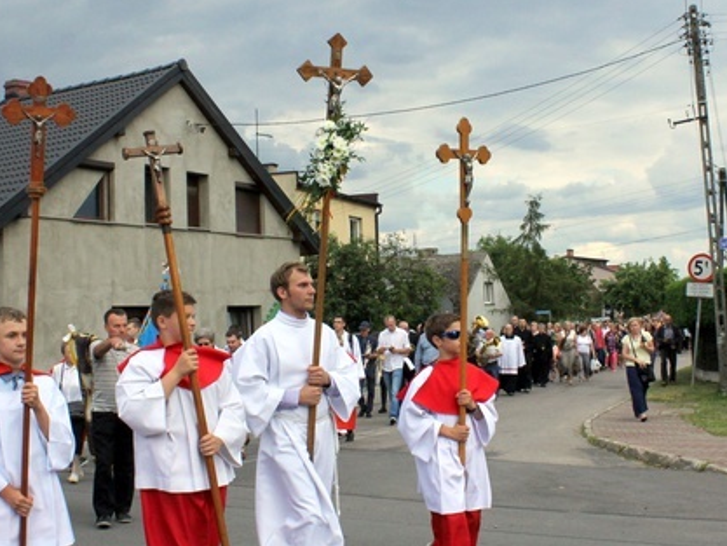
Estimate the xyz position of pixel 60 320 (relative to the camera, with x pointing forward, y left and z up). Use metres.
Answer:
(22.10, 5.97, -0.93)

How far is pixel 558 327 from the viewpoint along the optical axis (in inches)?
1512

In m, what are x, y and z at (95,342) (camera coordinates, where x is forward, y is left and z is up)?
(11.51, 2.75, -0.72)

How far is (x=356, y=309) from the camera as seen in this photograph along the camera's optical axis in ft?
112

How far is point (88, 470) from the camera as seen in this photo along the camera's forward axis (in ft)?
47.1

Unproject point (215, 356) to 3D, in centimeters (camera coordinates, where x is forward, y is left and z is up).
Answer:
(579, 76, -43)

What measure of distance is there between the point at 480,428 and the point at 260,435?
1.53 meters

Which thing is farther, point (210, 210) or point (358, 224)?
point (358, 224)

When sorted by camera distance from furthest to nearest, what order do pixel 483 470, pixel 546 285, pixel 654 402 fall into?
pixel 546 285, pixel 654 402, pixel 483 470

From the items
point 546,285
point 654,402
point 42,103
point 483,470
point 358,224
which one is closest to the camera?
point 42,103

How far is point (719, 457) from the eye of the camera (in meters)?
13.3

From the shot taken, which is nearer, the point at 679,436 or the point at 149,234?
the point at 679,436

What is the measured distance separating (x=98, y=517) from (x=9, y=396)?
15.9ft

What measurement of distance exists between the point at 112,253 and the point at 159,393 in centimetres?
1835

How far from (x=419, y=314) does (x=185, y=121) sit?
12750 mm

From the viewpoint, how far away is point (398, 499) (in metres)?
11.2

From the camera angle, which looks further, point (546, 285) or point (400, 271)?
point (546, 285)

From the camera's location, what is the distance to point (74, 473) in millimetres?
13157

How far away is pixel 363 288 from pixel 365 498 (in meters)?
23.1

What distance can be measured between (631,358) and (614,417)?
5.36 feet

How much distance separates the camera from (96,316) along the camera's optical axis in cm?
2275

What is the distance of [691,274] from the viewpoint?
23692mm

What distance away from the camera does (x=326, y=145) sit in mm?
6602
